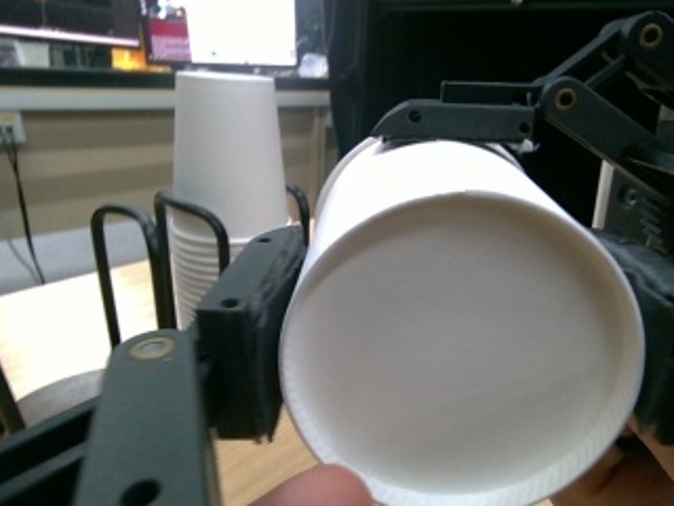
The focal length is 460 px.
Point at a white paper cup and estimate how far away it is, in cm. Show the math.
Pixel: (464, 348)
Edges: (288, 319), (641, 328)
Apparent size = sqrt((641 - 288)**2 + (328 - 319)**2) = 353 px
True size ~ 5.7 cm
Depth = focal length * true size / apparent size = 460 * 5.7 / 353 = 7.4 cm
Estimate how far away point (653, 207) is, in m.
0.128
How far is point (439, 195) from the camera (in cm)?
6.8
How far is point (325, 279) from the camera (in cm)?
7.2
